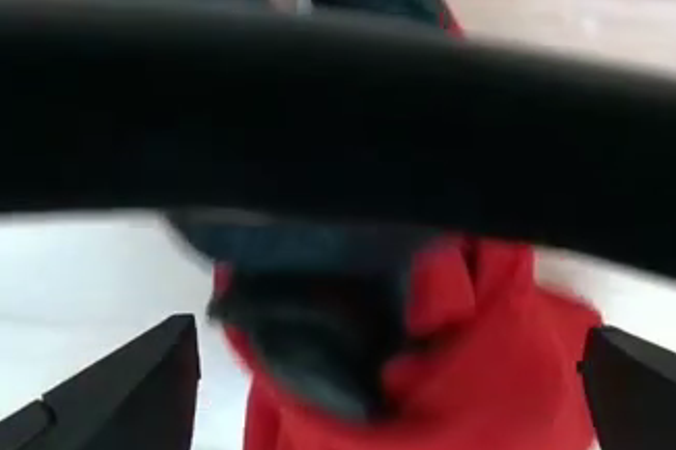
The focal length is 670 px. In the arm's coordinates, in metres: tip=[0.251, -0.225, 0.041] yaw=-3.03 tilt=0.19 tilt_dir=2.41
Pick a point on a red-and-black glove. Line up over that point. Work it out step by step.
Red-and-black glove: at (395, 372)
Where the gripper would land: (406, 347)
Error right in the image ≈ -0.002 m
Error up in the image ≈ -0.004 m
Image right, in the arm's axes = (cos(yaw), sin(yaw)) = (cos(-3.03), sin(-3.03)) = (-0.994, -0.111)
Image up, in the arm's axes = (-sin(yaw), cos(yaw)) = (0.111, -0.994)
Move = error right × image right + error up × image up = -0.002 × (-0.994, -0.111) + (-0.004) × (0.111, -0.994) = (0.002, 0.004) m
Target = tip + move = (0.251, -0.225) + (0.002, 0.004) = (0.253, -0.221) m
Distance to move = √(0.002² + 0.004²) = 0.004 m
Lined up before the move (within 0.02 m)? 0.004 < 0.02, so yes
